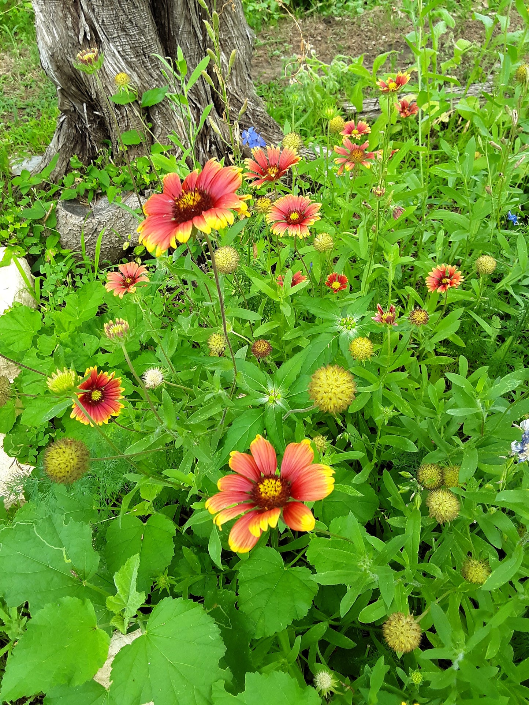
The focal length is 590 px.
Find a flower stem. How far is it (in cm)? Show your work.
Pixel: (222, 308)
Endpoints: (205, 232), (232, 395)
Size in pixels = √((232 − 205)² + (395 − 232)²) = 165 px
Real size ≈ 9.1 cm
Depth = focal length × real size ÷ size in pixels = 590 × 9.1 ÷ 165 = 32.5 cm
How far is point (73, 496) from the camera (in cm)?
43.3
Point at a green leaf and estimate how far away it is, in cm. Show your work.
Pixel: (274, 591)
Endpoints: (258, 548), (286, 626)
Size in pixels = √((286 − 258)² + (626 − 548)²) = 83 px
Real size ≈ 5.0 cm
Depth = focal length × real size ÷ size in pixels = 590 × 5.0 ÷ 83 = 35.5 cm
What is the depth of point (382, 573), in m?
0.32
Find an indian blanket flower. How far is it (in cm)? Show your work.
Pixel: (269, 491)
Endpoints: (214, 522), (320, 463)
Size in pixels = √((320 − 214)² + (522 − 463)²) = 121 px
Real size ≈ 6.3 cm
Depth = focal length × real size ÷ size in pixels = 590 × 6.3 ÷ 121 = 30.7 cm
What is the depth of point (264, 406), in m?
0.38
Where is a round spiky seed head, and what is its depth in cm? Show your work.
Pixel: (66, 460)
Endpoints: (48, 476), (85, 445)
Size in pixels = √((85 − 48)² + (476 − 445)²) = 48 px
Real size ≈ 2.7 cm
Depth = focal length × real size ÷ size in pixels = 590 × 2.7 ÷ 48 = 33.2 cm
